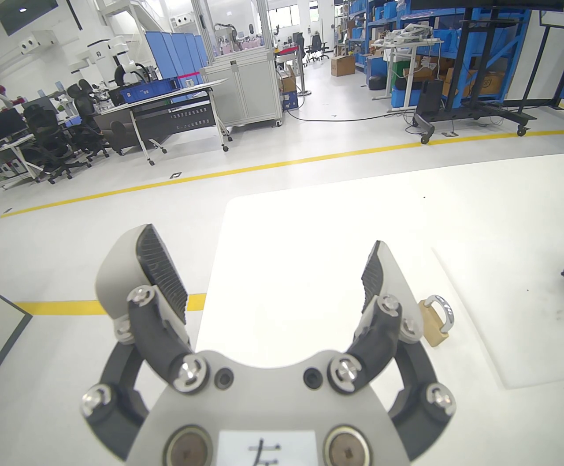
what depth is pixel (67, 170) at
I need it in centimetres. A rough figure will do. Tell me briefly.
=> Looking through the camera, pixel (67, 170) is about 303 centimetres away.
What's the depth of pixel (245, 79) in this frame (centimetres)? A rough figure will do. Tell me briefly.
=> Pixel (245, 79) lies at roughly 261 centimetres from the camera.
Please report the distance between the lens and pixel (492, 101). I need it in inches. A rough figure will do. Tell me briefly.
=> Seen from the camera, pixel (492, 101) lies at a depth of 79 inches.
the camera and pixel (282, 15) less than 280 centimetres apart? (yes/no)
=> no
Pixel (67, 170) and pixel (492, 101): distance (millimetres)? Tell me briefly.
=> In the real scene, pixel (67, 170) and pixel (492, 101) are separated by 5597 millimetres, point to point.
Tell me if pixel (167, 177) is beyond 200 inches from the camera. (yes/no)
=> no
